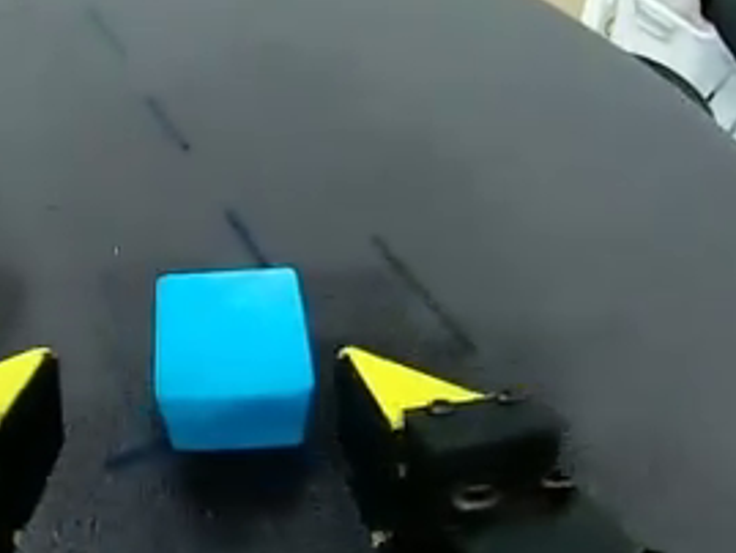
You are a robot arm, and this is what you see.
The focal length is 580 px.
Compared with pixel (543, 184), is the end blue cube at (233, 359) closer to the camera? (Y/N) Y
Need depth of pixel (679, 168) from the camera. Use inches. 8.2 inches
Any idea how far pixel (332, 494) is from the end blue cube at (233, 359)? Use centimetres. 4.1 centimetres
